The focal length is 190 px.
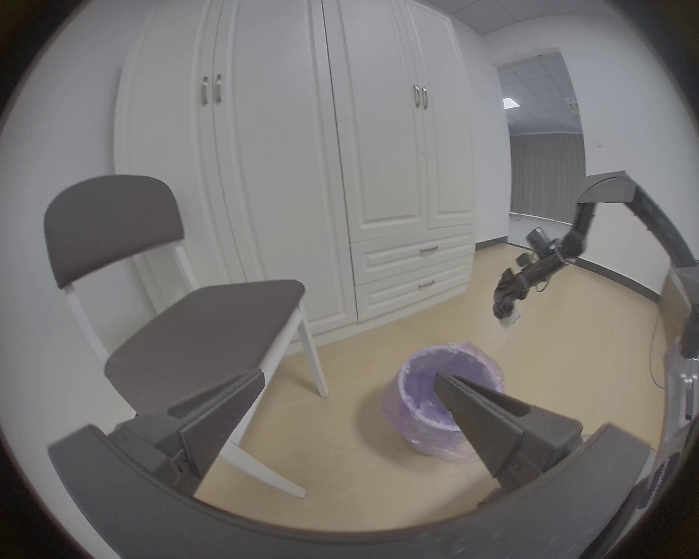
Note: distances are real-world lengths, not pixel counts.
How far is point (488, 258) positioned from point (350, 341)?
1.650 m

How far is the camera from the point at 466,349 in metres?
0.410

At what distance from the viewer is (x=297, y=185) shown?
570 mm

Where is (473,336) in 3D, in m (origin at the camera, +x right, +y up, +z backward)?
(0.575, -0.259, -0.760)

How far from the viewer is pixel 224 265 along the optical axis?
1.866 ft

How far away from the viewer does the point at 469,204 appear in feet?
2.873

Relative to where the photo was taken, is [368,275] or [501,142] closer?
[368,275]

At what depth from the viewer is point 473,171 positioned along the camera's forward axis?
813 millimetres

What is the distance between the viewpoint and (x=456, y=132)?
0.697 meters

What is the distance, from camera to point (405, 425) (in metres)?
0.307

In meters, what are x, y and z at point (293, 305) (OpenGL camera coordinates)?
(-0.108, -0.049, -0.357)

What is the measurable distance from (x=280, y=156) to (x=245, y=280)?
42.9cm

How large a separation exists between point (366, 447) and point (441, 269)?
0.865 metres

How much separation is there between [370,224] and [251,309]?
543 millimetres

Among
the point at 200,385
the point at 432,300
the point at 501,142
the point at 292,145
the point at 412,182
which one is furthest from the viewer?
the point at 501,142

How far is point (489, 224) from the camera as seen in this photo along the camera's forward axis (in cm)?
183.7

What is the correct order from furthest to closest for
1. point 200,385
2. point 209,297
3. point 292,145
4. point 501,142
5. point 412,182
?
1. point 501,142
2. point 412,182
3. point 292,145
4. point 209,297
5. point 200,385

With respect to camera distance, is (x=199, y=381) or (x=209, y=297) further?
(x=209, y=297)

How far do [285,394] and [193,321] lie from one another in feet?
1.527

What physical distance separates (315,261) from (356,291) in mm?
224

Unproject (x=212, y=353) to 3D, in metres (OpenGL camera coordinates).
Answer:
(-0.197, -0.105, -0.225)

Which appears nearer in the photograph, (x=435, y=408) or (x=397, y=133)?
(x=435, y=408)

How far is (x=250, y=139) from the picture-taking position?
0.460 meters
